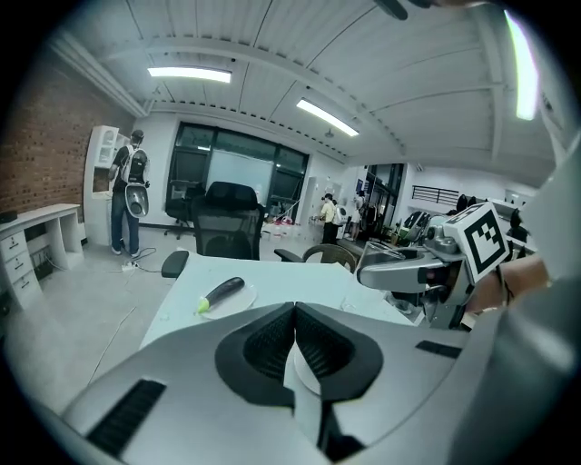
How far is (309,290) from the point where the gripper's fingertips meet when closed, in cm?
37.5

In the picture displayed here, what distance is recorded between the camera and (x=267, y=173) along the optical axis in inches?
136.95

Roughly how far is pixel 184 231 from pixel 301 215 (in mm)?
2943

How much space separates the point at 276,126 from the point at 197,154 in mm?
2049

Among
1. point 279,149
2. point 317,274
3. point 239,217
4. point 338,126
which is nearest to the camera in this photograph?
point 317,274

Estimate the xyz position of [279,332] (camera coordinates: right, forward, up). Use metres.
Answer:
(-0.009, 0.080, -0.065)

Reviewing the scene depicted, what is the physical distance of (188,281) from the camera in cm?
33.7

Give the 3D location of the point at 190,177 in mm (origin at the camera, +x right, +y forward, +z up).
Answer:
(-2486, 2741, 1401)

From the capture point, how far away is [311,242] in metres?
3.72

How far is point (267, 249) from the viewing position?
2764 mm

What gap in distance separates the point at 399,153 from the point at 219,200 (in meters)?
3.55

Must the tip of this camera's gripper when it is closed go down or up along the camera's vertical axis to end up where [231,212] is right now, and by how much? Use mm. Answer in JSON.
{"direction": "up", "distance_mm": 210}

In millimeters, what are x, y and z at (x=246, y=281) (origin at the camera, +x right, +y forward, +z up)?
(-152, 428, -151)

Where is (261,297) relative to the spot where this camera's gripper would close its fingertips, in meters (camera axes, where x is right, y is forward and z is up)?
(-0.097, 0.262, -0.126)

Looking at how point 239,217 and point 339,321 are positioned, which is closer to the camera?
point 339,321

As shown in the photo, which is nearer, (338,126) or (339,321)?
(339,321)

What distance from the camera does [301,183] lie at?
12.754ft

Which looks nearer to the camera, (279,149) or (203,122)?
(203,122)

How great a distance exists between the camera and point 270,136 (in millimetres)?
3022

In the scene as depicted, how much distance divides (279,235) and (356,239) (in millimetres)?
2635

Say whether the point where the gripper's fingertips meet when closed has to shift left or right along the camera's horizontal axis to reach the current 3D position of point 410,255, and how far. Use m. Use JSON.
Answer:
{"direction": "right", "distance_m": 0.166}

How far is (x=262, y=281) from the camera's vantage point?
1.465ft

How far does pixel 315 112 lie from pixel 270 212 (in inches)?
104.26

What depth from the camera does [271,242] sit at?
10.645 feet

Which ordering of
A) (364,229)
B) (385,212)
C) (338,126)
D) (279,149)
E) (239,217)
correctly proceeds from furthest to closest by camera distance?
(385,212)
(364,229)
(279,149)
(338,126)
(239,217)

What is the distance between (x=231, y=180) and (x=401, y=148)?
4044 mm

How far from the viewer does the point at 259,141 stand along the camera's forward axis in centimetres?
318.2
